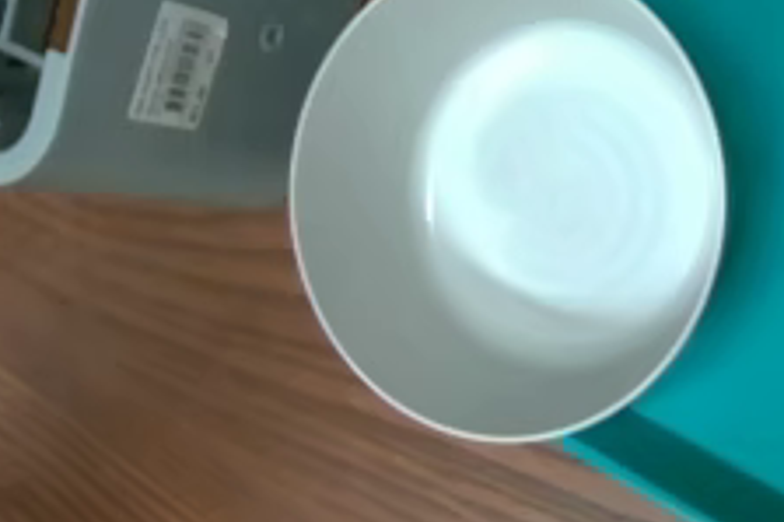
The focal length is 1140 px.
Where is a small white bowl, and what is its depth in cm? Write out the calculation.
Position in the image: (509, 155)
Opposite edges: (292, 196), (722, 196)
Size in the image = 722 - 292 = 430 px
Physical size ≈ 11.2 cm
Depth = focal length · physical size / size in the image = 1140 · 11.2 / 430 = 29.7 cm
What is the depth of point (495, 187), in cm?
32.5
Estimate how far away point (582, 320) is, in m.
0.31
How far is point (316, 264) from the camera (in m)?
0.31
